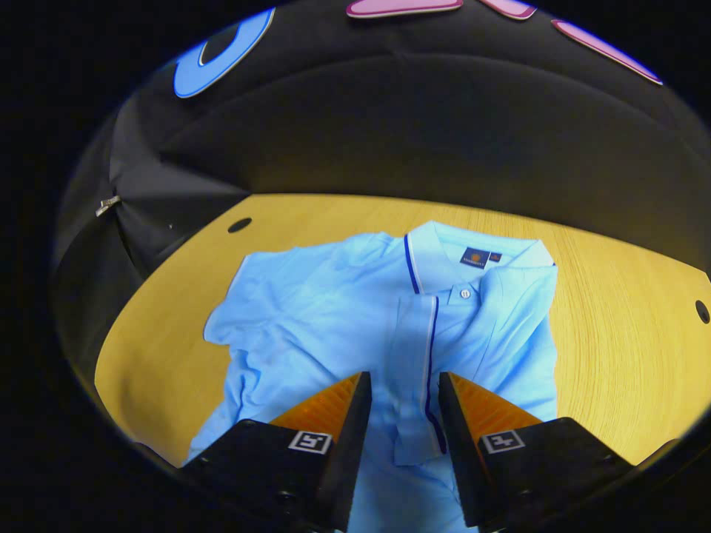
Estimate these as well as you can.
Where along the depth axis is the point at [421, 238], counting from the camera? Give it in cm. Round it. Digits only.
27

Need depth of the point at [527, 124] from the camera. Give it in cm. Round it. Digits only.
15

From where the camera is, is the point at [401, 397] the more distant one compared to the point at [207, 217]?
no

Taking depth into account, what's the distance between the point at [465, 363] and the point at [269, 403]? Give it in cm. Round it. Digits only.
15

